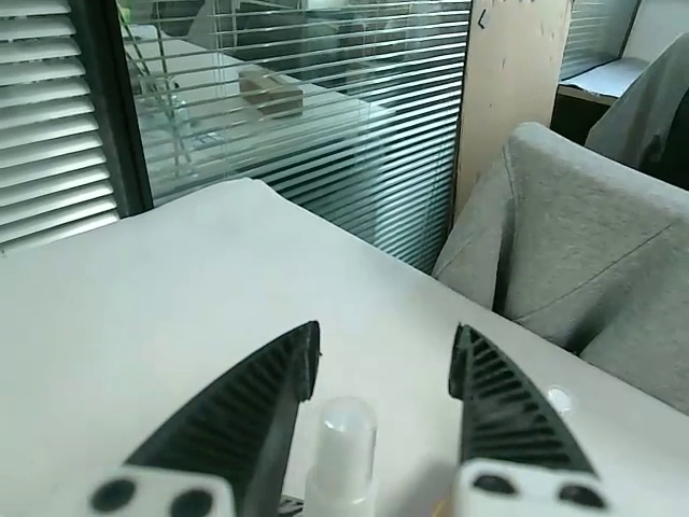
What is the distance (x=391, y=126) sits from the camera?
1.018 m

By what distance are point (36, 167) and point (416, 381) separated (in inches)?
19.54

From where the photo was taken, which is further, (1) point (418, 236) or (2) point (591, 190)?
(1) point (418, 236)

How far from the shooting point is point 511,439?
0.087 meters

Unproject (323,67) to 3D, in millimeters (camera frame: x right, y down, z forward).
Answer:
(-50, -323, 821)

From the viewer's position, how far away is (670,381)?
17.28 inches

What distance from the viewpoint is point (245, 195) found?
710 mm

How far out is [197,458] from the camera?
0.083 m

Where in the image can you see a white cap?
(342, 436)

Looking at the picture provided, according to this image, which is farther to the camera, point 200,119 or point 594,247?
point 200,119

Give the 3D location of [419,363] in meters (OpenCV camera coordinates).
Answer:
(0.066, 0.104, 0.482)

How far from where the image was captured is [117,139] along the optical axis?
23.81 inches

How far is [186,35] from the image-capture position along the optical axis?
25.03 inches

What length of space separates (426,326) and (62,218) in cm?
46.5

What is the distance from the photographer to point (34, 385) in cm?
42.4

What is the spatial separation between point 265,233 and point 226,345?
7.80 inches

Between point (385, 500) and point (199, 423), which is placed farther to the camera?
point (385, 500)
